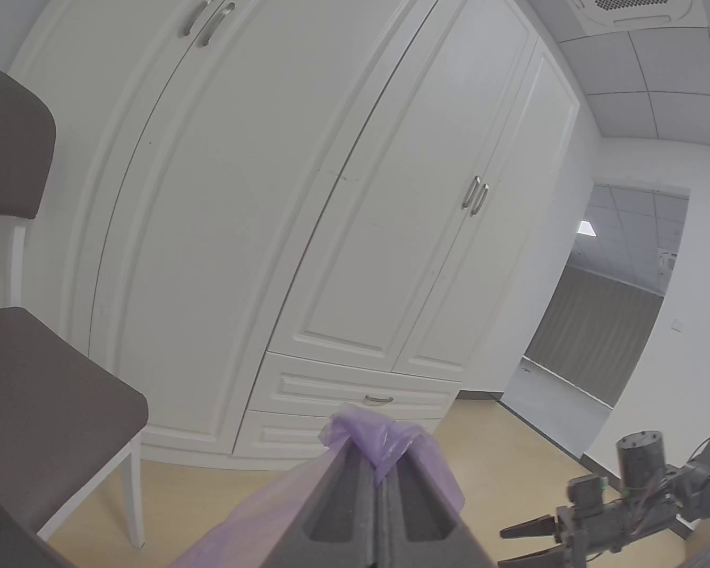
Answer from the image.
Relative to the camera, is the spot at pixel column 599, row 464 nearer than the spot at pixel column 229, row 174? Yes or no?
no
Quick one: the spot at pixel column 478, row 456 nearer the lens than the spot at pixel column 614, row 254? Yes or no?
yes
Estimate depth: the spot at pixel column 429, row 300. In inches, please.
32.0 inches
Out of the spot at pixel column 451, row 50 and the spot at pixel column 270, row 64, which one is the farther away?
the spot at pixel column 451, row 50
